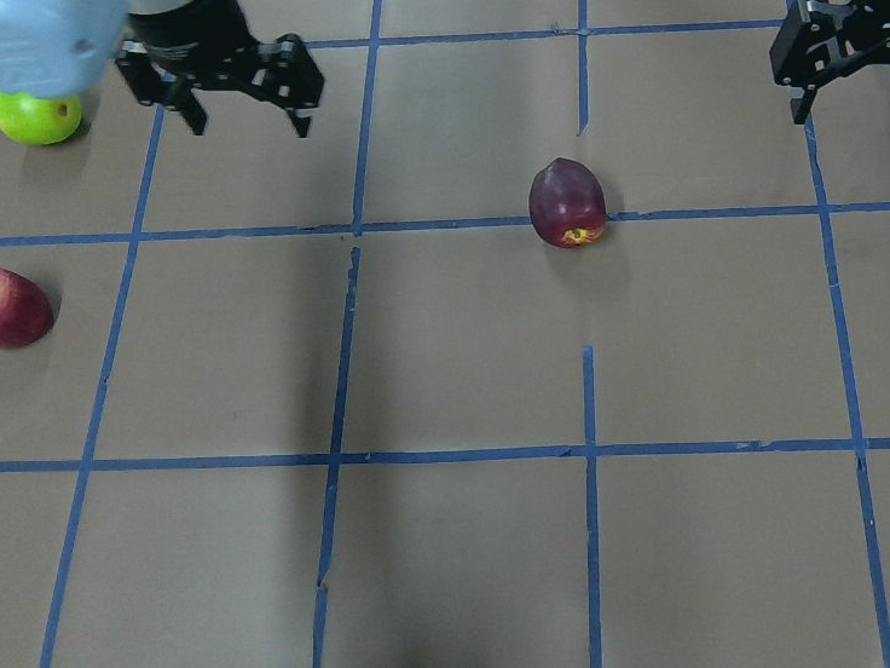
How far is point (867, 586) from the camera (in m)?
0.725
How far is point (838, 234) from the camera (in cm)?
86.3
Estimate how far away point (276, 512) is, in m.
0.777
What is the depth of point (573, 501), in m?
0.768
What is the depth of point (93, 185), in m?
0.938
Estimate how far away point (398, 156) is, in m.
0.932
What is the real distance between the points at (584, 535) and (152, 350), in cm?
46.9
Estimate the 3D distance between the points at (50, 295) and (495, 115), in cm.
49.4
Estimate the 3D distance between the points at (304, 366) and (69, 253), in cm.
30.1
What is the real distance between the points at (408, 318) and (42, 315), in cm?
37.0
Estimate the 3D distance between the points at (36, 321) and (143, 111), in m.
0.264
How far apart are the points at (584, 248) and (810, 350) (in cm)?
24.4
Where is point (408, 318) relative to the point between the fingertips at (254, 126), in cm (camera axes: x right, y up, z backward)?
10.8, -17.8, -12.4
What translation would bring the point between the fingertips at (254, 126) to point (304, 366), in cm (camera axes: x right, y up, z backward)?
0.9, -22.3, -10.8
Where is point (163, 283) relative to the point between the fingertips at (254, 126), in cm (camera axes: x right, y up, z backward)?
-15.0, -14.4, -15.1
